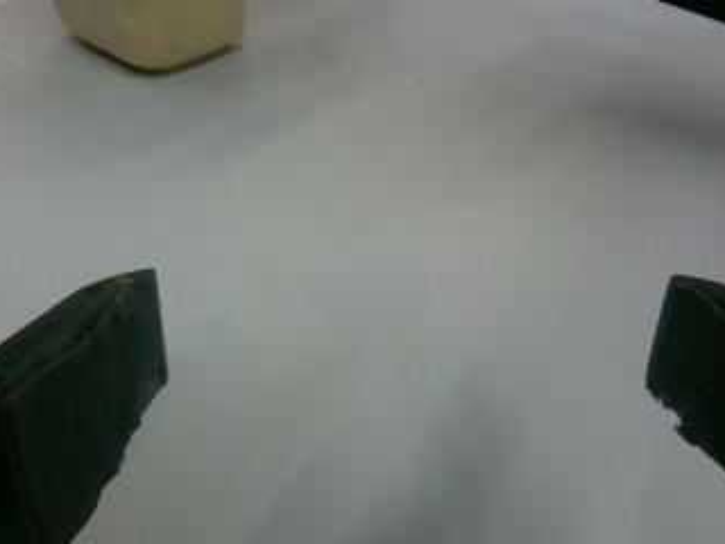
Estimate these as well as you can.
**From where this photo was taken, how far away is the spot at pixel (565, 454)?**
~15.2 centimetres

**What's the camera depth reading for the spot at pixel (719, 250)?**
~23.6 centimetres

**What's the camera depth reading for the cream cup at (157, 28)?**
~23.9 centimetres

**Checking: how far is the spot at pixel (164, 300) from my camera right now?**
~16.6 centimetres

